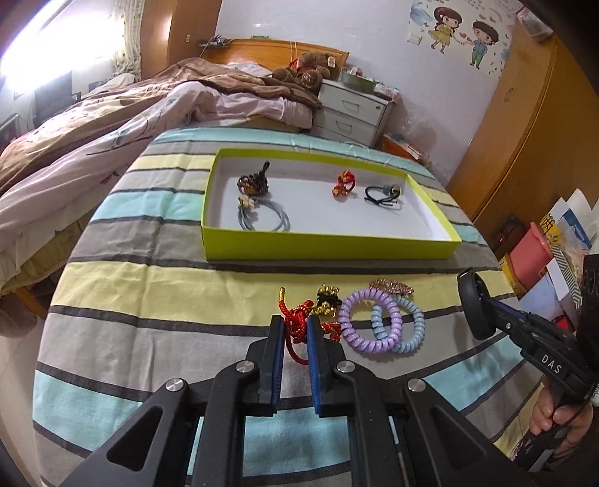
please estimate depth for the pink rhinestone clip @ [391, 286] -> 19.4 centimeters
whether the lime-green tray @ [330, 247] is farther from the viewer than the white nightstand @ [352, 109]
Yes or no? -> no
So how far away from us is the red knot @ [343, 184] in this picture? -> 27.8 centimeters
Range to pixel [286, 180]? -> 27.2 centimeters
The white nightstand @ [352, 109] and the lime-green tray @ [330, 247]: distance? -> 123.6 centimeters
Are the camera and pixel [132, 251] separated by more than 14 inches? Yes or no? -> no
